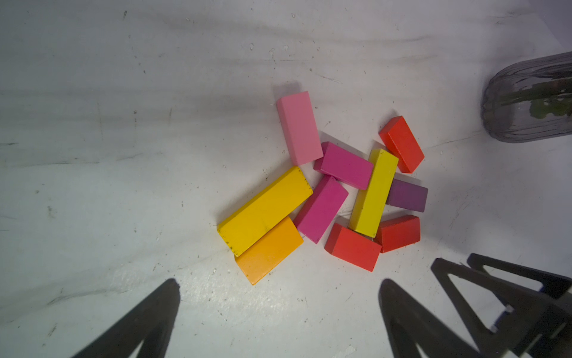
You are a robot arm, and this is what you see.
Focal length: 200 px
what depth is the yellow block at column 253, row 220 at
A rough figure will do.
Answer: about 17 cm
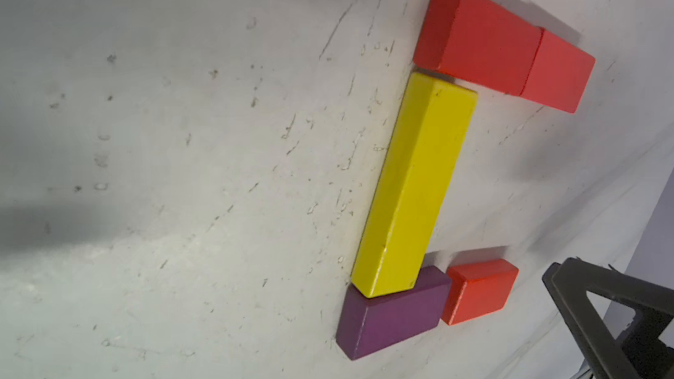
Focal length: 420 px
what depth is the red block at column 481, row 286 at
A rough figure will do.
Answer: about 24 cm
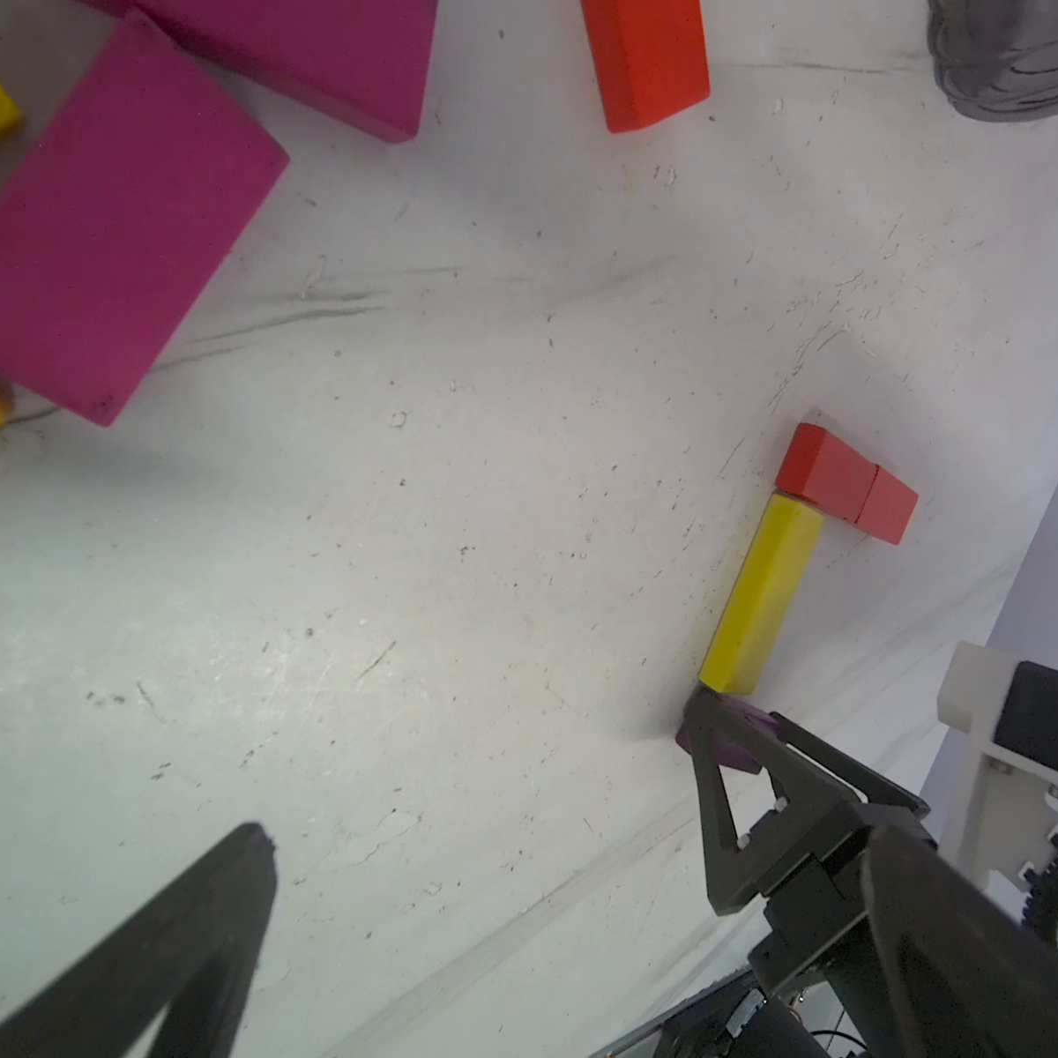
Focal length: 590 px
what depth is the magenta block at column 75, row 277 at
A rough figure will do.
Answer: about 10 cm
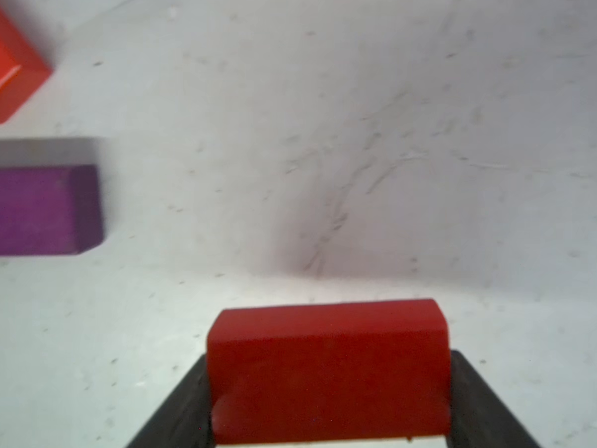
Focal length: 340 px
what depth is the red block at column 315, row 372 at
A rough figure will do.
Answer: about 8 cm
